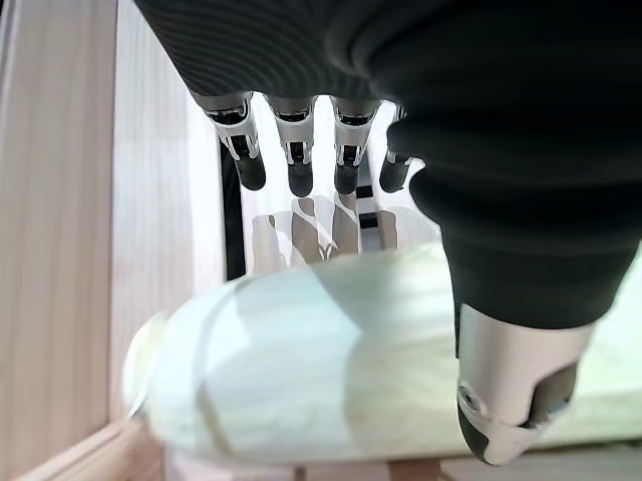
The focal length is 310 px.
From the camera's point of view, which is nearer: pixel column 521, row 351 or pixel column 301, row 392?
A) pixel column 301, row 392
B) pixel column 521, row 351
B
Is pixel column 526, row 187 or is pixel column 244, row 427 the farther one from the camera?
A) pixel column 526, row 187
B) pixel column 244, row 427
B
Need depth of pixel column 247, row 79 from the camera.
A) 3.9 cm
B) 33.7 cm
C) 8.1 cm
D) 16.5 cm
C
Depth to pixel column 530, row 399, please.
A) 3.7 cm
B) 7.5 cm
B
Camera distance of pixel column 188, row 37?
A) 1.7 cm
B) 6.7 cm
C) 3.4 cm
B
How far does pixel column 526, row 187 sit from pixel column 301, row 392?
A) 9.2 cm
B) 4.3 cm
C) 19.4 cm
A
Measure the straight-line distance from pixel column 188, row 37 to pixel column 247, row 79.
A) 1.6 cm
B) 2.9 cm
C) 5.0 cm
D) 8.8 cm
A
